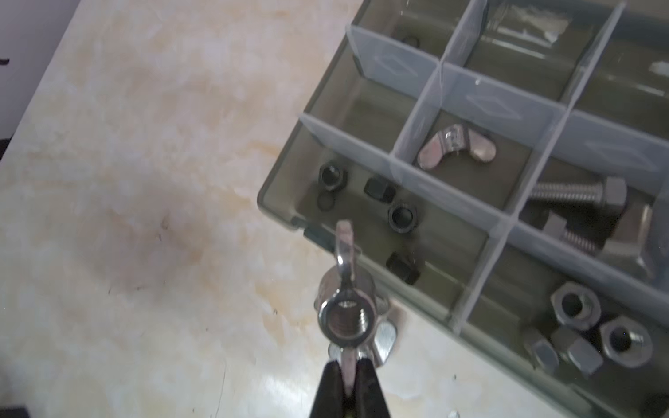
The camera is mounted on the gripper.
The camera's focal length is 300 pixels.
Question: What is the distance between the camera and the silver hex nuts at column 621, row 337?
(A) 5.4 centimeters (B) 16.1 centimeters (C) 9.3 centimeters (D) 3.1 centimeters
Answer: B

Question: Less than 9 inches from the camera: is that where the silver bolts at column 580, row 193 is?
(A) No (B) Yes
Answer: B

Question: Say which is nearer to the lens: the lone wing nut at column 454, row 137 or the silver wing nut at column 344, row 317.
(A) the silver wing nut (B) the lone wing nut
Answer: A

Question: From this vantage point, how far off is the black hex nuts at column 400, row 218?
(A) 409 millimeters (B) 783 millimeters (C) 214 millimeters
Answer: C

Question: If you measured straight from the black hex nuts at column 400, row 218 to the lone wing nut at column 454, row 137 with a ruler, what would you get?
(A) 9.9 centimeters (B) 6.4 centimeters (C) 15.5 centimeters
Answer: B

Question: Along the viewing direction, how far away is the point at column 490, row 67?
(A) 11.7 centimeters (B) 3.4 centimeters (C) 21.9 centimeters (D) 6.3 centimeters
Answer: C

